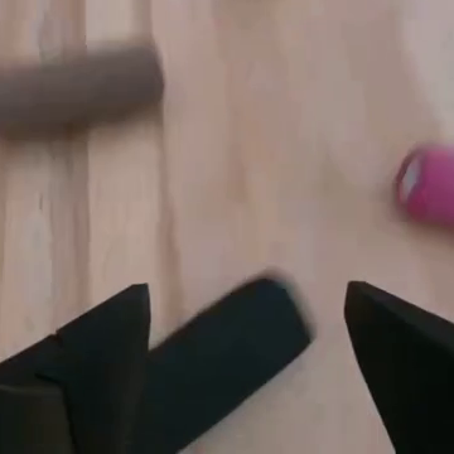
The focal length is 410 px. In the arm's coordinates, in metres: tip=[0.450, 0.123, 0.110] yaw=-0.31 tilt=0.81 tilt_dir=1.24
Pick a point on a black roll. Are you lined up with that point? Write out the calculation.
Black roll: at (225, 351)
Spot straight below the gripper: (227, 348)
Offset right in the image ~ -0.002 m
Offset up in the image ~ -0.002 m
Image right, in the arm's axes = (cos(yaw), sin(yaw)) = (cos(-0.31), sin(-0.31)) = (0.952, -0.305)
Image up, in the arm's axes = (-sin(yaw), cos(yaw)) = (0.305, 0.952)
Move = offset right * image right + offset up * image up = -0.002 * (0.952, -0.305) + (-0.002) * (0.305, 0.952) = (-0.003, -0.001) m
Target = tip + move = (0.450, 0.123) + (-0.003, -0.001) = (0.447, 0.122) m
Length of the move = sqrt((-0.003)**2 + (-0.001)**2) = 0.003 m
Lined up (within 0.02 m)? 0.003 < 0.02, so yes
